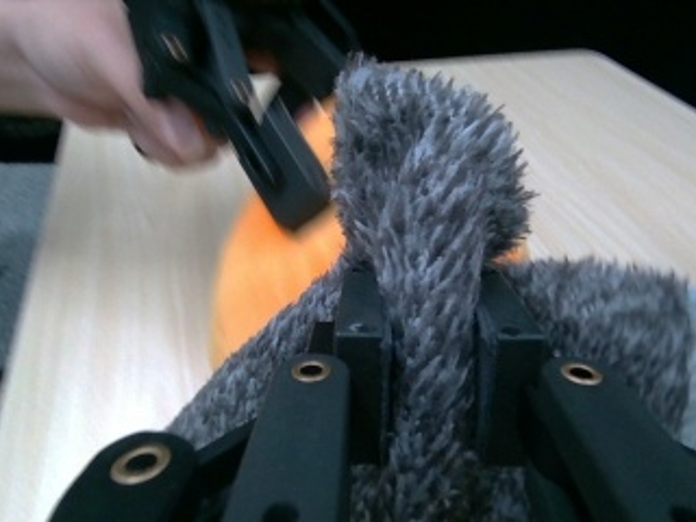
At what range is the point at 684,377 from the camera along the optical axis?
0.279ft

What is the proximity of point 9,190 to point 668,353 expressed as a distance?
68.54 inches

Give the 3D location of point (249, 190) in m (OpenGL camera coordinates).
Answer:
(-0.072, 0.052, -0.351)

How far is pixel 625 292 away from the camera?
0.090m

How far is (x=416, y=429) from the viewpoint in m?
0.076

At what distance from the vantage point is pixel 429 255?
0.079 meters

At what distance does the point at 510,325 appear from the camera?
0.073 metres

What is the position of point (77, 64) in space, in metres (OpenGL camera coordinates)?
(-0.104, 0.076, -0.187)

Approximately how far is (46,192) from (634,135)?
60.95 inches

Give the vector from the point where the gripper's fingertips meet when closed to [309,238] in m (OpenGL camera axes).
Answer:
(-0.026, 0.015, -0.028)

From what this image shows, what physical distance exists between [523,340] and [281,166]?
0.326 feet

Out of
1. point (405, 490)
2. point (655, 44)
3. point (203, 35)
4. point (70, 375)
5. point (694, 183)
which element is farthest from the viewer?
point (655, 44)

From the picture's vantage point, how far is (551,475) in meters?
0.062

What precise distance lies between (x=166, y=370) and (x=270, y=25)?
168mm

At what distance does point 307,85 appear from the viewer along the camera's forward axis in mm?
198

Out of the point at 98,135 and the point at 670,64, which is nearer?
the point at 98,135

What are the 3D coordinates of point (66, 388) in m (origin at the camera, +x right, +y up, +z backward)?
(-0.135, -0.061, -0.231)

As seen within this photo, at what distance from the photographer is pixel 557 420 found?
60 millimetres

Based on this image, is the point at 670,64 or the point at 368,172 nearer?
the point at 368,172

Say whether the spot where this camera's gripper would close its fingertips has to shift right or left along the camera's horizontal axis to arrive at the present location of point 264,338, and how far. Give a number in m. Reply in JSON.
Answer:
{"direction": "left", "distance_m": 0.031}

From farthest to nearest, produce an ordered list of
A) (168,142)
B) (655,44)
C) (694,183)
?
(655,44) → (694,183) → (168,142)

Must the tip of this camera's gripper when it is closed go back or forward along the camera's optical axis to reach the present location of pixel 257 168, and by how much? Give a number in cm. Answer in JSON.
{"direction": "forward", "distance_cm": 3.9}

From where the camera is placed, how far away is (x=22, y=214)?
1.371m

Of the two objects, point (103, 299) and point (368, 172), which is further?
point (103, 299)

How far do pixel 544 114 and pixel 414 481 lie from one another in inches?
18.17

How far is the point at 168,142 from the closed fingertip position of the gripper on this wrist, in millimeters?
127

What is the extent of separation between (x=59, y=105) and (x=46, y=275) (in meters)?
0.119
